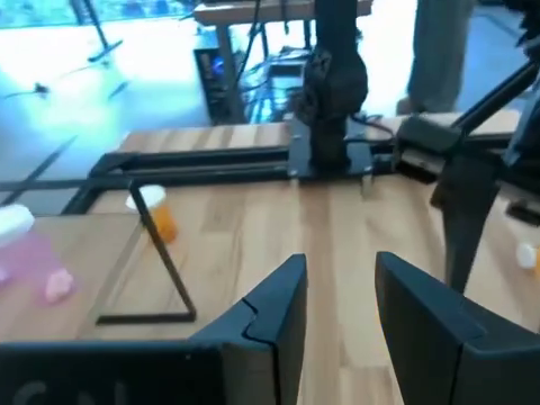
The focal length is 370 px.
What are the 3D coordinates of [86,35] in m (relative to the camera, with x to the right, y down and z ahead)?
(-1.994, -1.825, 4.186)

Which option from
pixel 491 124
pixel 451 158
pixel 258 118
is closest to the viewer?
pixel 451 158

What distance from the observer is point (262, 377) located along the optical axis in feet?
0.168

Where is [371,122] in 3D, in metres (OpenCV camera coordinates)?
(0.175, -0.138, 0.611)

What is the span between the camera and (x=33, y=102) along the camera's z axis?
3.163 meters

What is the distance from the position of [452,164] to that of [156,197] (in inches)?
13.99

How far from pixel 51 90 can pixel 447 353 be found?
12.959 feet

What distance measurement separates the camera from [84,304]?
237 mm

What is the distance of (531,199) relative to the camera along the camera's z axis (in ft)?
0.627

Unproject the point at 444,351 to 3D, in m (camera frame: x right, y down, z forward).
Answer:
(0.030, 0.026, 0.059)

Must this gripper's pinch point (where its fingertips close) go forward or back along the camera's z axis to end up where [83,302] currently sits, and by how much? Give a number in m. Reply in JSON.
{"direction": "forward", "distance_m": 0.130}

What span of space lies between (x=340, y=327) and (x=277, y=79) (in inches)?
100.70

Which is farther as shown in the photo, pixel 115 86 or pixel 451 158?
pixel 115 86

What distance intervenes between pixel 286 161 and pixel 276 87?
2.154m

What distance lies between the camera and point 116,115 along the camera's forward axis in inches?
110.49

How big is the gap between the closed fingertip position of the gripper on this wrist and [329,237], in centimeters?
35.1

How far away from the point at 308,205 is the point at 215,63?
2.036m

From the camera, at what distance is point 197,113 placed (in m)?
2.686

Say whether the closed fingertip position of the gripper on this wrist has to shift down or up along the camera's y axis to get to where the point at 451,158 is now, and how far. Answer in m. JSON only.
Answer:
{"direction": "up", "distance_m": 0.045}

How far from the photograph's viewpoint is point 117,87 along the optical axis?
324.8cm

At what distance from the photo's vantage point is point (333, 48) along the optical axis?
0.434m

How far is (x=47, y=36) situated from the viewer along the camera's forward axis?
4311 mm

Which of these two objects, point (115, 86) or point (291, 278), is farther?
point (115, 86)

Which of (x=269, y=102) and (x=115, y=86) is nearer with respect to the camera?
(x=269, y=102)

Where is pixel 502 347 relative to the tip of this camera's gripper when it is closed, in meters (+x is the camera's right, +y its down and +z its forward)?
(0.014, 0.002, -0.056)

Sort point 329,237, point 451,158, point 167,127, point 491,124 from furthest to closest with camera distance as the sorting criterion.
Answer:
point 167,127, point 491,124, point 329,237, point 451,158

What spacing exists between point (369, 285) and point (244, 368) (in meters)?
0.372
